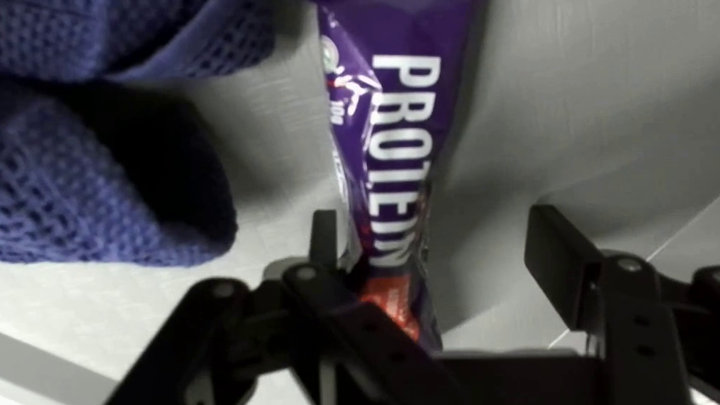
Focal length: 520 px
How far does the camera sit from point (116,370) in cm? 23.2
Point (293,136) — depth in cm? 16.2
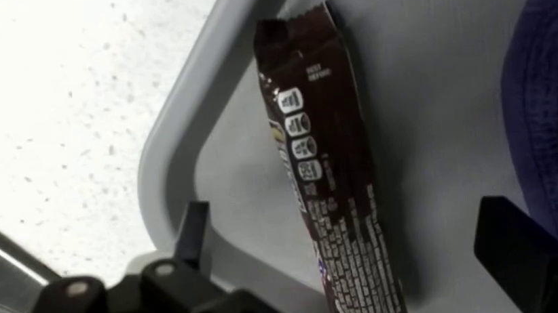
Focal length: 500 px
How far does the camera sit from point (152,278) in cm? 10.8
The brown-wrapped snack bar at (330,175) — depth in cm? 17.3
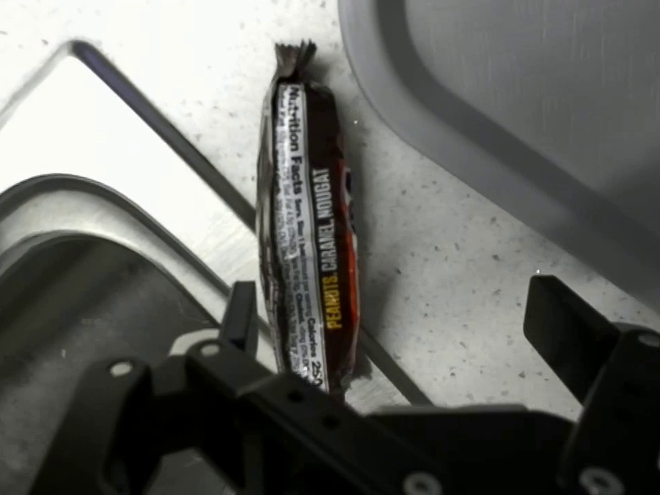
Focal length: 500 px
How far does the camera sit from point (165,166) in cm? 18.6
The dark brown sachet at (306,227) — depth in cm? 16.5
